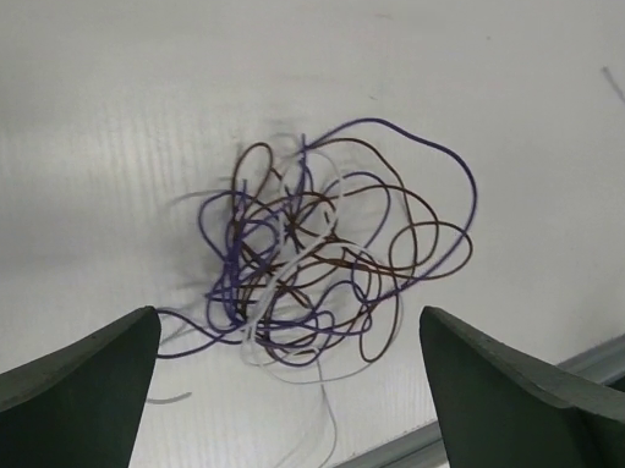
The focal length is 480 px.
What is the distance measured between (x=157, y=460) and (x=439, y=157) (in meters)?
0.24

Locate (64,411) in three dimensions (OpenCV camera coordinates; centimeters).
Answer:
(-4.7, 3.3, 8.4)

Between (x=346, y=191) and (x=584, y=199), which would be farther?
(x=584, y=199)

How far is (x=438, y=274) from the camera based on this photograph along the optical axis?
32.4cm

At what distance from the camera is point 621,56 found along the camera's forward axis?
399mm

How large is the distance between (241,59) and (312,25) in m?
0.04

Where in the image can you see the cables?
[321,262]

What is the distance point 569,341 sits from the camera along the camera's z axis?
42.6 cm

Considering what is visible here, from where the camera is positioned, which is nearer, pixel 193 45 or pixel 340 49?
pixel 193 45

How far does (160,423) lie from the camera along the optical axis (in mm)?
234

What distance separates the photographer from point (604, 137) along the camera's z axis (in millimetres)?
402

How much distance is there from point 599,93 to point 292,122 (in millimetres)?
278

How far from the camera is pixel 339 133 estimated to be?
267mm

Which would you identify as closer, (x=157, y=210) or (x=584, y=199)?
(x=157, y=210)

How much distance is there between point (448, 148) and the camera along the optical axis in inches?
12.28

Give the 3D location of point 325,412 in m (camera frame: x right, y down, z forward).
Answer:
(0.007, 0.112, 0.292)

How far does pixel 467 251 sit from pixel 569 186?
118 millimetres

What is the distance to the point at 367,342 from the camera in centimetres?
30.1
